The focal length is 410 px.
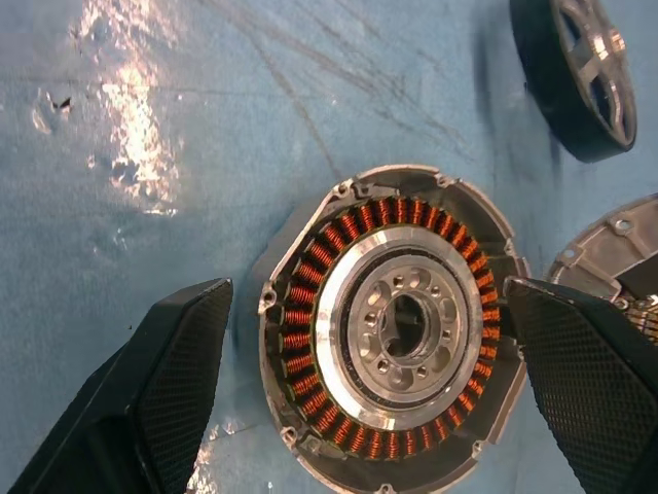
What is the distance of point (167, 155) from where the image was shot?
0.355 ft

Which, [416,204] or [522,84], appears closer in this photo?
[416,204]

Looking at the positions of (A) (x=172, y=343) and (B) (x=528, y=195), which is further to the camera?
(B) (x=528, y=195)

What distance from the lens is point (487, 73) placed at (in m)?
0.182

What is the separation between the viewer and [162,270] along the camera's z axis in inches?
4.18

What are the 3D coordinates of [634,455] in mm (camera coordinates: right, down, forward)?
(49, 33, 63)

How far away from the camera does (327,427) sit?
0.109 meters

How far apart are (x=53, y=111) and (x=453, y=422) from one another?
0.141 meters

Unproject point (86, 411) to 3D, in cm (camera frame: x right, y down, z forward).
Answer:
(-3.4, 2.4, 5.8)

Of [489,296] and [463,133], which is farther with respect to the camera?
[463,133]

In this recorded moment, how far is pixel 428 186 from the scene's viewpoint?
131mm

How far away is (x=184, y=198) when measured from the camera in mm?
109

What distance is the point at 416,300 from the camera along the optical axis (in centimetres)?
12.3

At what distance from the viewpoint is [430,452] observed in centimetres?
12.4

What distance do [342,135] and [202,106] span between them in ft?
0.156

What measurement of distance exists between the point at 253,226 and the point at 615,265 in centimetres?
12.1

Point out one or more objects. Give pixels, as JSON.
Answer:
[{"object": "motor housing", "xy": [390, 318]}]

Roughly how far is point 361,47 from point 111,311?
11.8 centimetres
